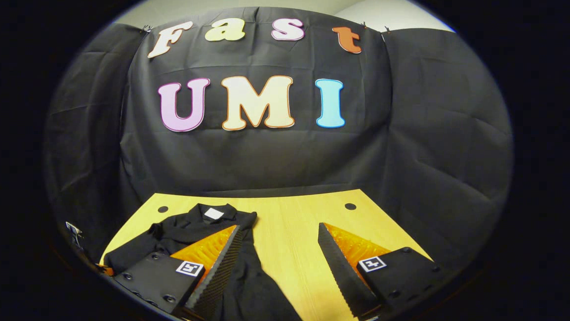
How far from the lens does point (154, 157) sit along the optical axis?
27.45 inches

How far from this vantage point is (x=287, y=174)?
873 millimetres

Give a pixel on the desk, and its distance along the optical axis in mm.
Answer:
(289, 233), 490 mm

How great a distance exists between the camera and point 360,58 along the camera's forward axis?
751 mm

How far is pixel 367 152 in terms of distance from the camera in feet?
3.08

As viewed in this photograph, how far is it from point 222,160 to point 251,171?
0.541 feet

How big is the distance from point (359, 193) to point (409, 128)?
569 millimetres

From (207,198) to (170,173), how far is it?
0.31 m

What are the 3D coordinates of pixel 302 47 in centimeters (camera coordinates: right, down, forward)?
(11.1, -71.1, 69.0)

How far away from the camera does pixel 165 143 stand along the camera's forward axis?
2.277ft

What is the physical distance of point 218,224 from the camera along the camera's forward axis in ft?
1.67

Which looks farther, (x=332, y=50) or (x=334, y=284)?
(x=332, y=50)

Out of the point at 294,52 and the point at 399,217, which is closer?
the point at 294,52

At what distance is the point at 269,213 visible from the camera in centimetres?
60.7

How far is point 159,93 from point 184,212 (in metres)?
0.71

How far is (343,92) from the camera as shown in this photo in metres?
0.80

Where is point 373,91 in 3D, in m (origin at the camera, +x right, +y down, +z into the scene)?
(0.551, -0.488, 0.821)

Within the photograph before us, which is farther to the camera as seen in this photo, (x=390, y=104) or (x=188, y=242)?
(x=390, y=104)
